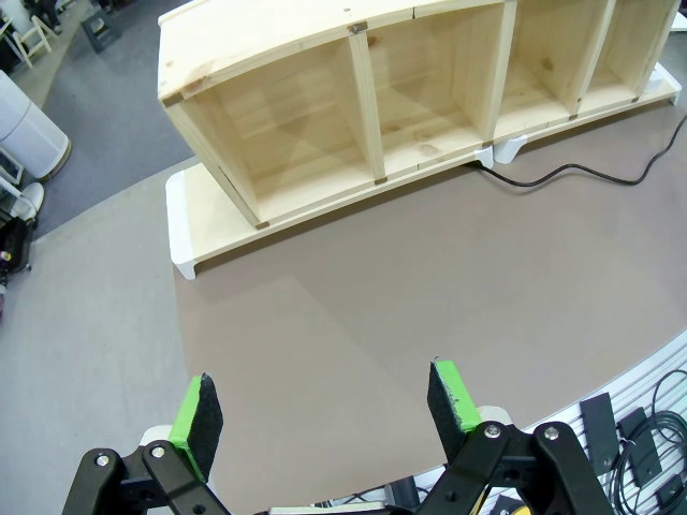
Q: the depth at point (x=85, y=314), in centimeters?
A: 161.5cm
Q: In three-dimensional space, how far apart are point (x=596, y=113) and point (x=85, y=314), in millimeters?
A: 2093mm
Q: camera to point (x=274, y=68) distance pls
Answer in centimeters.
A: 54.4cm
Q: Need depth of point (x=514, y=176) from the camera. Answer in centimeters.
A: 60.9cm
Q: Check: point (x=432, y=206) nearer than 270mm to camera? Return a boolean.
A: false
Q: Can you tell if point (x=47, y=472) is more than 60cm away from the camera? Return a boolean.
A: true
